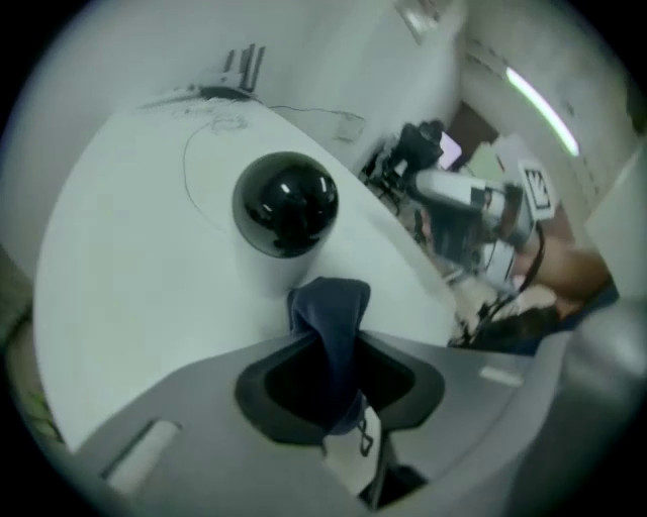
Could you estimate how far the surface at 436,134 is from the camera (inches)? -> It's 40.6 in away.
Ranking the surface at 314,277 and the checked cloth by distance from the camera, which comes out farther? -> I'd need a view that shows the checked cloth, and this one doesn't.
Camera distance of the limp cloth (inches)? -> Around 4.1 in.
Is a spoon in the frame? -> no
Along the viewing direction, how far away is the surface at 262,226 (inches)? -> Approximately 2.8 in.
